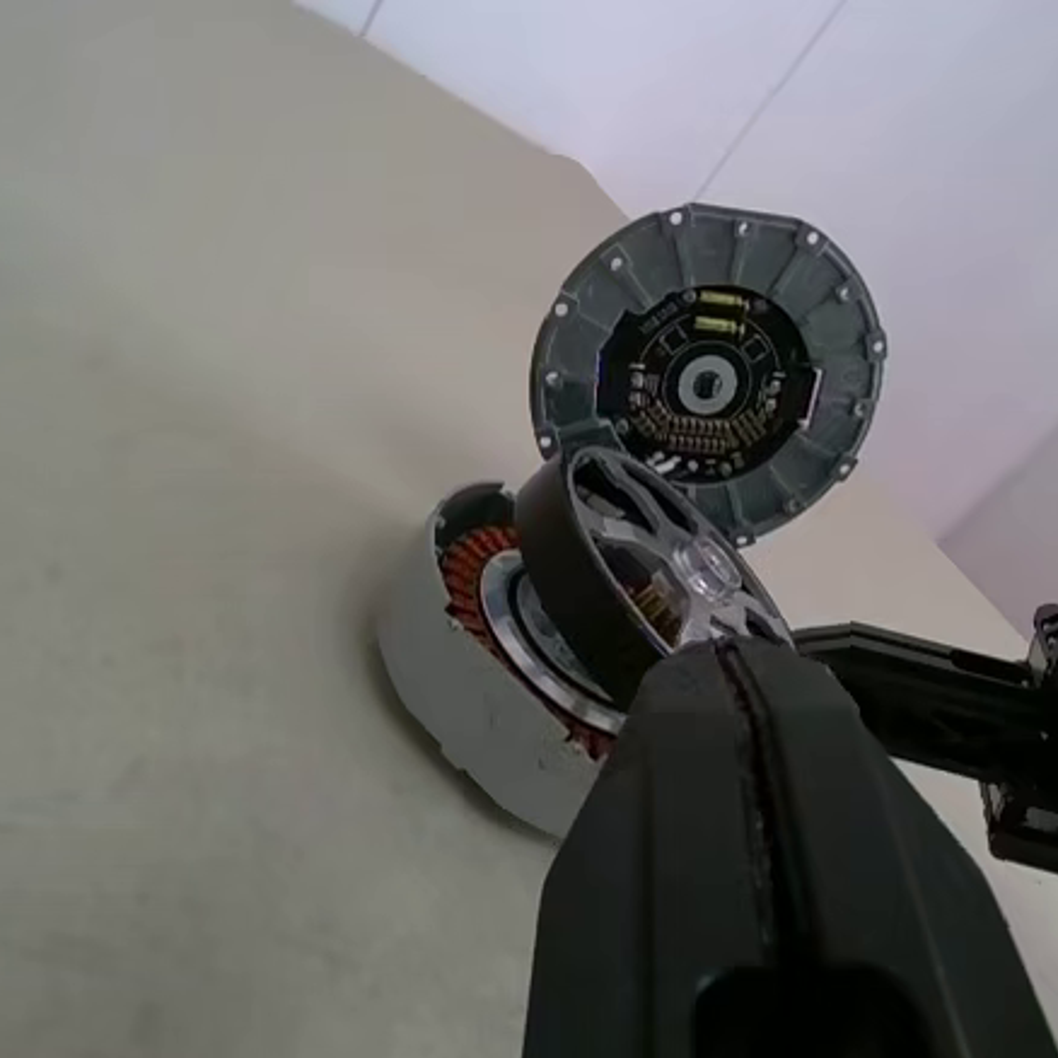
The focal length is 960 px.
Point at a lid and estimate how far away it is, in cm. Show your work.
Position in the image: (711, 344)
Endpoints: (562, 288), (867, 427)
Span in the image = sqrt((867 - 562)^2 + (427 - 288)^2) = 335 px
True span ≈ 8.7 cm
Depth = focal length * true span / span in the image = 960 * 8.7 / 335 = 24.9 cm
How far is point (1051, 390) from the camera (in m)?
0.998
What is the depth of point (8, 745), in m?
0.142
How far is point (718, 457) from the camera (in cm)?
25.2
